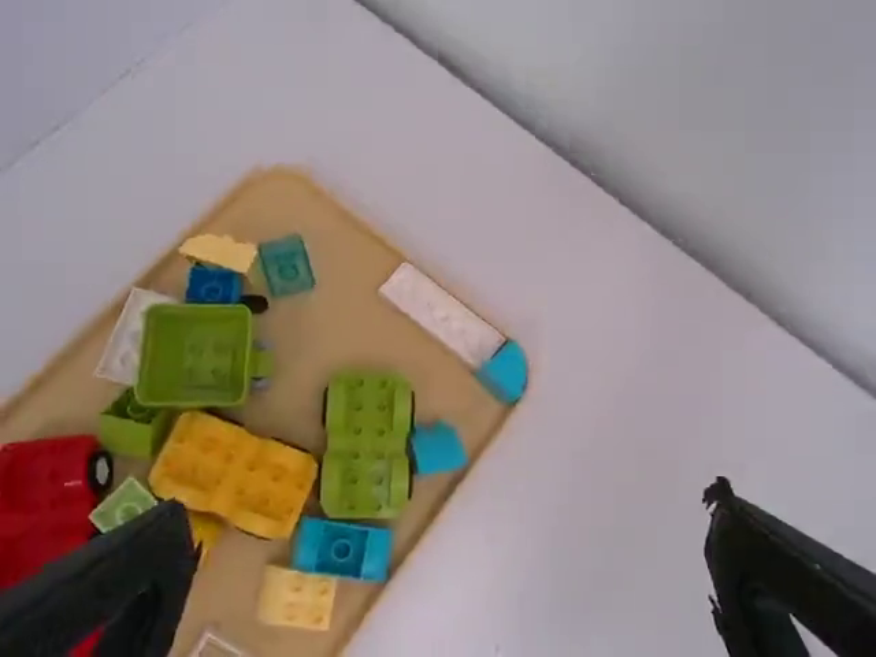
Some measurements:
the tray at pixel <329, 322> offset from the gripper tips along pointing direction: 28.6 cm
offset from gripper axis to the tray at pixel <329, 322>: Left 8.9 cm, down 9.3 cm
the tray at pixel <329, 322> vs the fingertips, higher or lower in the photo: Higher
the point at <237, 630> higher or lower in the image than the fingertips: Lower
